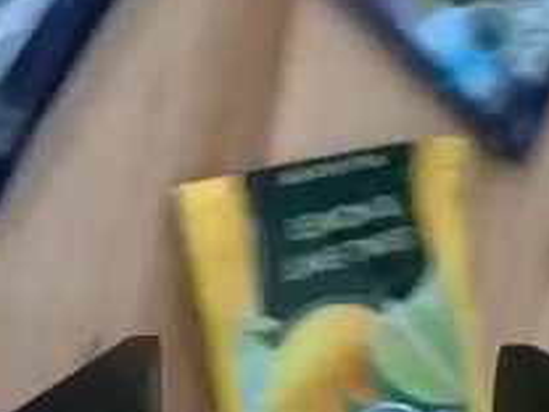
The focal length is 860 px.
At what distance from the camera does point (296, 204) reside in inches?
6.00

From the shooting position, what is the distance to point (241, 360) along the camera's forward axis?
14.5 centimetres

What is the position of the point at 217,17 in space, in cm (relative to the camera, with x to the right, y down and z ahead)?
(-1.0, -3.2, 14.7)

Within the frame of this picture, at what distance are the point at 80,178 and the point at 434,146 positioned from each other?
7.5cm

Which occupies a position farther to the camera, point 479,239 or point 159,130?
point 479,239

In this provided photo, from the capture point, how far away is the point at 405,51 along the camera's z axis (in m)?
0.170

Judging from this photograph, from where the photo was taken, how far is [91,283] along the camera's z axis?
13.2 cm

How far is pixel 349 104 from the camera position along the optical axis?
163 millimetres

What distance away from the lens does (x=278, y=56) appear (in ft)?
0.506

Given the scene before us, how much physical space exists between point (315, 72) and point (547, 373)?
81 mm

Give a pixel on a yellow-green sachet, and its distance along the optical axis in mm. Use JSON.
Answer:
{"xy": [328, 376], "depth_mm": 157}

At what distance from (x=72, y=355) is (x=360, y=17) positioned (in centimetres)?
8.3

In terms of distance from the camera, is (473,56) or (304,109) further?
(473,56)

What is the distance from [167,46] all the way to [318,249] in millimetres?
45

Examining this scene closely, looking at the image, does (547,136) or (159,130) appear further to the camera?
(547,136)

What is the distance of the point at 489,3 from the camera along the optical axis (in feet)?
0.602

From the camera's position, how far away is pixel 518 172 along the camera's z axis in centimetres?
19.1

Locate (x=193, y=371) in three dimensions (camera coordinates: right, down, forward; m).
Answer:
(-0.013, 0.028, 0.142)
